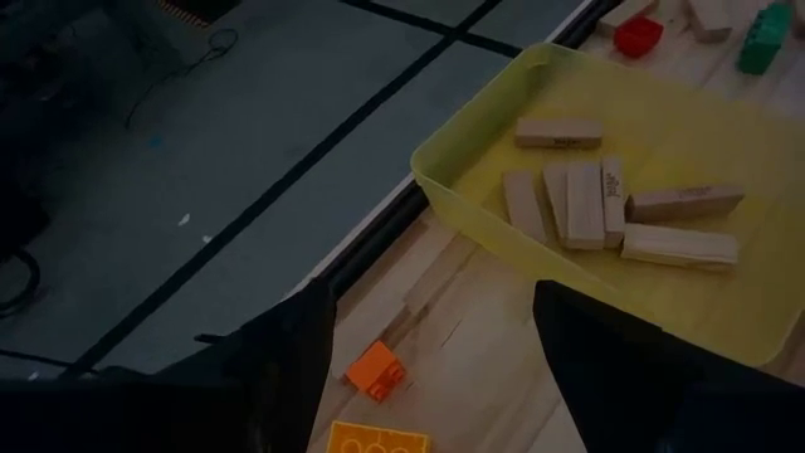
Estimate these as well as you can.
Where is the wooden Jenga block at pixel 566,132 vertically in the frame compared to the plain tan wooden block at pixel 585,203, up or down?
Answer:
Up
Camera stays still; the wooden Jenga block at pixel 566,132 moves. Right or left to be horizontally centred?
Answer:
Left
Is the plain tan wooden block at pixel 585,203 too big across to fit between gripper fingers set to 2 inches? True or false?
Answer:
False
